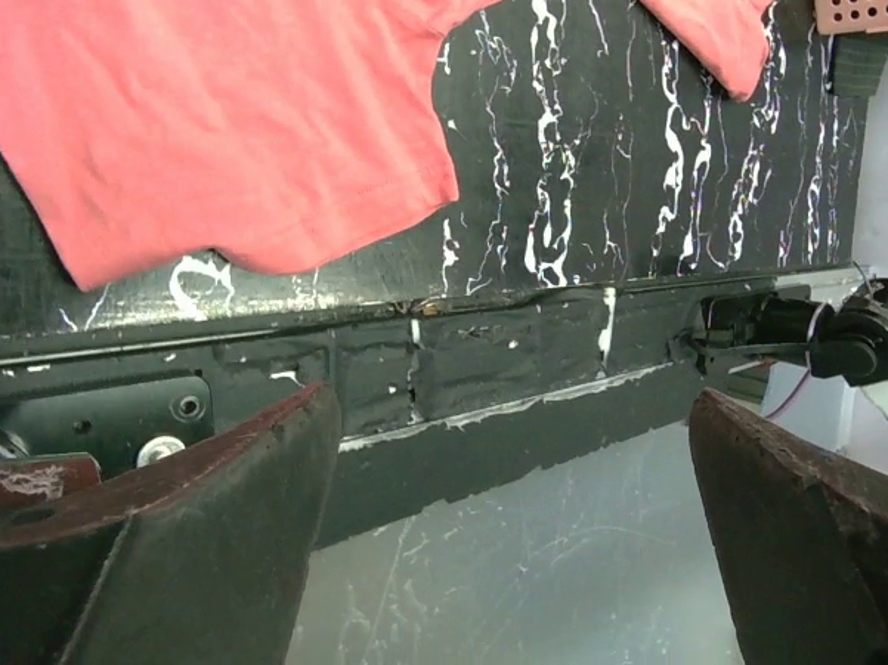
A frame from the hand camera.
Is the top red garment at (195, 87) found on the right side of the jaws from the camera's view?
No.
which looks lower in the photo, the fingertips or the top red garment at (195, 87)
The fingertips.
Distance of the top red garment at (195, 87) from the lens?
26.4 cm.
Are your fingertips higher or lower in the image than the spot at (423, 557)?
Higher.
